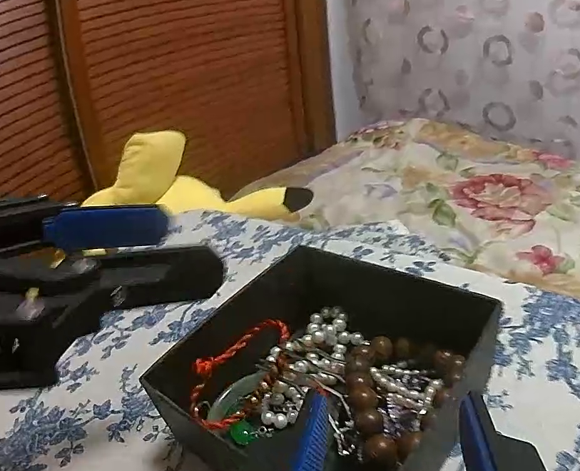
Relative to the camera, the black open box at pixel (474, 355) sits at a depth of 167 mm.
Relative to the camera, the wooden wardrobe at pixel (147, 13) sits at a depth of 885 mm.
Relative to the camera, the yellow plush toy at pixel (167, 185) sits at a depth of 734 mm.
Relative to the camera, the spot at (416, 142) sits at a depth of 1309 mm.
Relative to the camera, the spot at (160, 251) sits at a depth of 138 mm.
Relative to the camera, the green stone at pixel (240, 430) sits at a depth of 217 mm.
